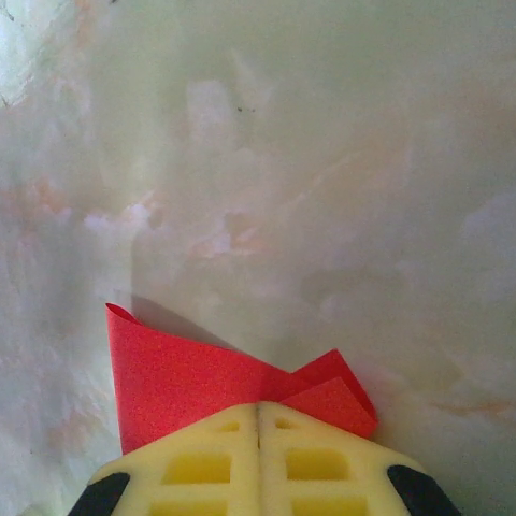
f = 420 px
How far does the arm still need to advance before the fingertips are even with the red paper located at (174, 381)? ~17 millimeters
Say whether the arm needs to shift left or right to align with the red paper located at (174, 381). left
